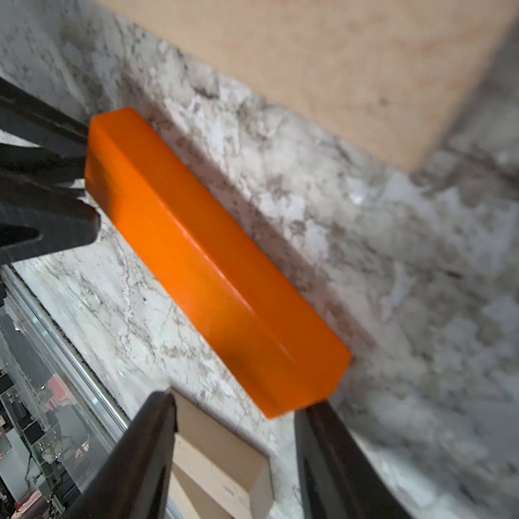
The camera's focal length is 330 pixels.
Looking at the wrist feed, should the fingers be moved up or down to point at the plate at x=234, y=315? No plate in view.
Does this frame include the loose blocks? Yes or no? Yes.
